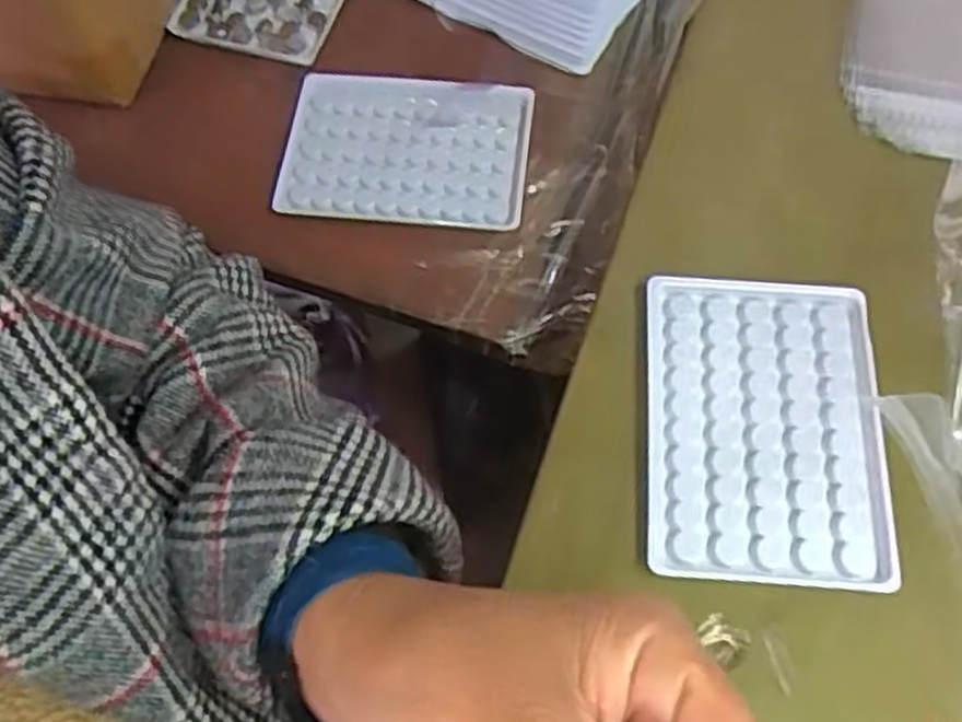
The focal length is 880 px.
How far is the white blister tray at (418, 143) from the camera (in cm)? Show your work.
Edges: (286, 141), (527, 161)
Actual span ≈ 13.1 cm
Apparent span = √((527 - 286)² + (161 - 141)²) = 242 px
Distance from the camera = focal length × actual span / apparent span = 880 × 13.1 / 242 = 47.6 cm
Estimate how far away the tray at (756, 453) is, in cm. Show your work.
Edges: (766, 281), (766, 584)
Actual span ≈ 12.3 cm
Apparent span = 584 - 281 = 303 px
Distance from the camera = focal length × actual span / apparent span = 880 × 12.3 / 303 = 35.7 cm
